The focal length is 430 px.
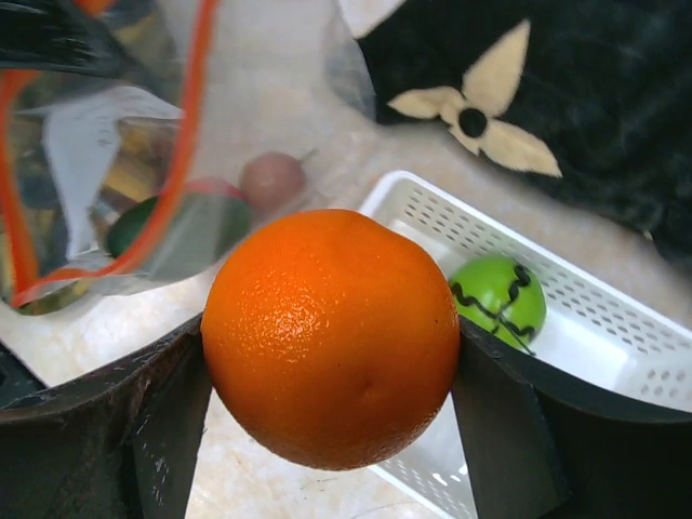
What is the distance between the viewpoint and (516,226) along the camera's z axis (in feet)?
1.385

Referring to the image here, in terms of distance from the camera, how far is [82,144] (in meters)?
0.240

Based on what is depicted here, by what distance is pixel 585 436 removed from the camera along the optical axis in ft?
0.218

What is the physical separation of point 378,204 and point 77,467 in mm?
298

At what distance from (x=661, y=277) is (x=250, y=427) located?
17.63 inches

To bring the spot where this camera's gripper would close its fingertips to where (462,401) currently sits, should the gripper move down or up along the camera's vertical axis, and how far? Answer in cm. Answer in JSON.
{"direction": "down", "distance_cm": 2.2}

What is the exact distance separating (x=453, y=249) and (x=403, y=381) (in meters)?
0.325

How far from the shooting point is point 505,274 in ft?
1.070

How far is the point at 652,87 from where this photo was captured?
28.6 centimetres

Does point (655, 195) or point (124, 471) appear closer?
point (124, 471)

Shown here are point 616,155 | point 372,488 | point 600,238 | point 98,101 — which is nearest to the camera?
point 98,101

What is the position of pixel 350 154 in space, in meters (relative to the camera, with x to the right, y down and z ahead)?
(0.005, -0.114, 0.444)

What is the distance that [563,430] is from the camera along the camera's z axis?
0.072 m

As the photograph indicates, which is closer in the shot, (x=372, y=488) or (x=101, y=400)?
(x=101, y=400)

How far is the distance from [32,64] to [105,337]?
28.9 centimetres

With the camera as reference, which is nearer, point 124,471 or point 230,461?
point 124,471

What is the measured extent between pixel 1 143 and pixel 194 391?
17.0cm

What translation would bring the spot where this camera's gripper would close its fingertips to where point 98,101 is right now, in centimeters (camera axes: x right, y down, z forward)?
(-13.0, -10.8, 7.7)

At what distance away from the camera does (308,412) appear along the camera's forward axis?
99 millimetres

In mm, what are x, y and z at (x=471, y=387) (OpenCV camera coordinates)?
(36, 35, 120)

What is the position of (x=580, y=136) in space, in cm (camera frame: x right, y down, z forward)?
(18.4, -9.9, 33.0)

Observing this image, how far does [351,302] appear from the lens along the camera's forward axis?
0.331 ft

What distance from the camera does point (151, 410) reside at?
0.091 m

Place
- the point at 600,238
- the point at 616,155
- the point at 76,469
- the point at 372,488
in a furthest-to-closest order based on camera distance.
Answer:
the point at 600,238 > the point at 372,488 > the point at 616,155 > the point at 76,469

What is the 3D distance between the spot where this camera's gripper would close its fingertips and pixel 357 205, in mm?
292

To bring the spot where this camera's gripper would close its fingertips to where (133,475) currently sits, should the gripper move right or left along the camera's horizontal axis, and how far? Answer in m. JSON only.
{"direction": "left", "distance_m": 0.039}

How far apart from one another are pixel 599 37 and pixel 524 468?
1.031 feet
